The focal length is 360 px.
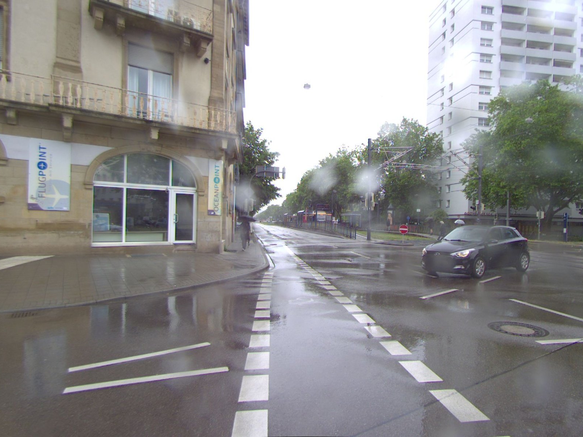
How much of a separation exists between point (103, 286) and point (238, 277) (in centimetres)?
626

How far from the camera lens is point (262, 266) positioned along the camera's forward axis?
11773 mm

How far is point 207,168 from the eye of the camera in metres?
14.9

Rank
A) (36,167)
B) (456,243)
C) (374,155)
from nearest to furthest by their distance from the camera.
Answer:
(456,243) → (36,167) → (374,155)

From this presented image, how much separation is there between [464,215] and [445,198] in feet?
30.7

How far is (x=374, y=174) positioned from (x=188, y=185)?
2669 inches

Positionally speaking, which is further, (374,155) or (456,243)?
(374,155)

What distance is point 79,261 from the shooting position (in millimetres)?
12667

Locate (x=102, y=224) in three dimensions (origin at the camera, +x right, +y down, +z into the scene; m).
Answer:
(-6.88, 0.20, 13.50)

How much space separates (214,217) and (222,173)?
3.58 m

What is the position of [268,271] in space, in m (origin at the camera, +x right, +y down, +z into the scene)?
(-0.68, 1.53, 10.82)

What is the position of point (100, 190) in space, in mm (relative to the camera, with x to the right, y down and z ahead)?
(-6790, -948, 13175)

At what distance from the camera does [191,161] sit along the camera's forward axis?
14.5m

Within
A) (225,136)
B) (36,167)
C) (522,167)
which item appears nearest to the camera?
(36,167)

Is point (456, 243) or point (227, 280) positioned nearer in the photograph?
point (227, 280)

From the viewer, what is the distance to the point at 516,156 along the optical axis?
53.2 m

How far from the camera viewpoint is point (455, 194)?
2591 inches

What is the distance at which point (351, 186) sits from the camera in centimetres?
7343

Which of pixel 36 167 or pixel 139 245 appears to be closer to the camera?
pixel 36 167

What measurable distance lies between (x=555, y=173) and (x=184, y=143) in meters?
47.9

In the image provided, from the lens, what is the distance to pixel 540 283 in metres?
8.47

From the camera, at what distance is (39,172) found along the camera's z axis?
1207 centimetres

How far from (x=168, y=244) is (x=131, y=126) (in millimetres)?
4359
